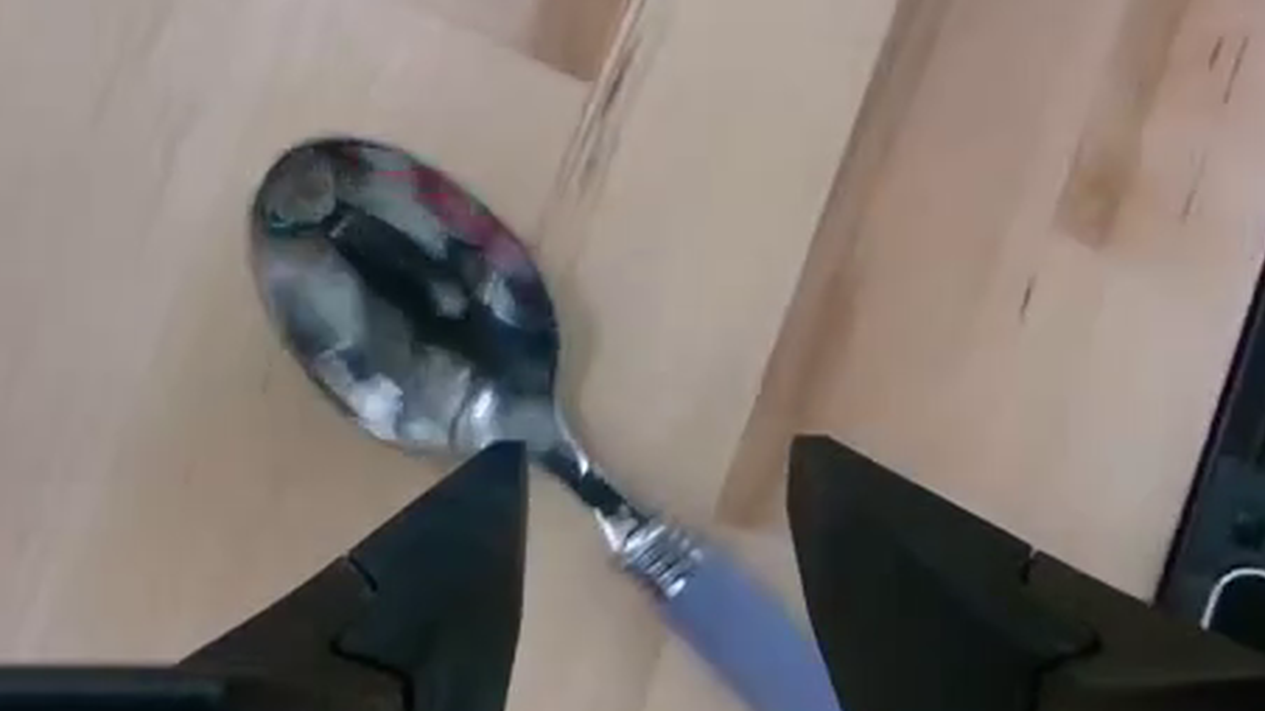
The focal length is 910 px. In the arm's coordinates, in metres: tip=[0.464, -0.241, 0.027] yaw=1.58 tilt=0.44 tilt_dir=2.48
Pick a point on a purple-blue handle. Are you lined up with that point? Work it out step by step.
Purple-blue handle: at (729, 614)
Going straight down, the gripper lands at: (614, 456)
Error right in the image ≈ 0.017 m
Error up in the image ≈ -0.023 m
Image right, in the arm's axes = (cos(yaw), sin(yaw)) = (cos(1.58), sin(1.58)) = (-0.009, 1.000)
Image up, in the arm's axes = (-sin(yaw), cos(yaw)) = (-1.000, -0.009)
Move = error right × image right + error up × image up = 0.017 × (-0.009, 1.000) + (-0.023) × (-1.000, -0.009) = (0.023, 0.017) m
Target = tip + move = (0.464, -0.241) + (0.023, 0.017) = (0.487, -0.224) m
Length of the move = √(0.023² + 0.017²) = 0.029 m
Lined up (within 0.02 m)? 0.029 ≥ 0.02, so no
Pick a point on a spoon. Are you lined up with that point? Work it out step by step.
Spoon: at (410, 312)
Going straight down, the gripper lands at: (614, 456)
Error right in the image ≈ -0.030 m
Error up in the image ≈ 0.021 m
Image right, in the arm's axes = (cos(yaw), sin(yaw)) = (cos(1.58), sin(1.58)) = (-0.009, 1.000)
Image up, in the arm's axes = (-sin(yaw), cos(yaw)) = (-1.000, -0.009)
Move = error right × image right + error up × image up = -0.030 × (-0.009, 1.000) + 0.021 × (-1.000, -0.009) = (-0.021, -0.030) m
Target = tip + move = (0.464, -0.241) + (-0.021, -0.030) = (0.443, -0.271) m
Length of the move = √((-0.021)² + (-0.030)²) = 0.037 m
Lined up (within 0.02 m)? 0.037 ≥ 0.02, so no
